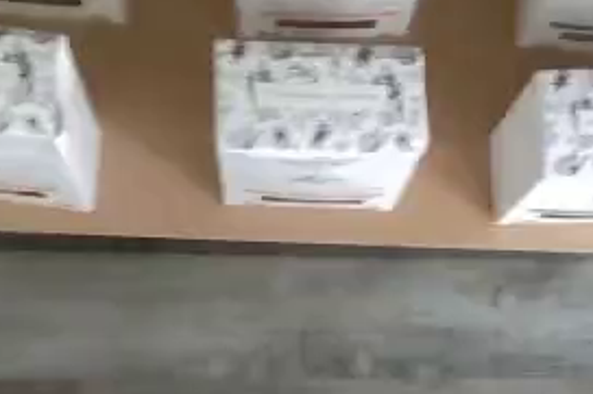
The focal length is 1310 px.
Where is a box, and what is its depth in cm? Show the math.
Location: (319, 122)
Opposite edges: (216, 121), (427, 129)
Apparent size = √((427 - 216)² + (129 - 121)²) = 211 px
Physical size ≈ 12.2 cm
Distance from the camera = focal length × physical size / apparent size = 1310 × 12.2 / 211 = 75.7 cm
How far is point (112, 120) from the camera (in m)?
0.936
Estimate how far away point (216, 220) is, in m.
0.937
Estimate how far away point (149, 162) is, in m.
0.936
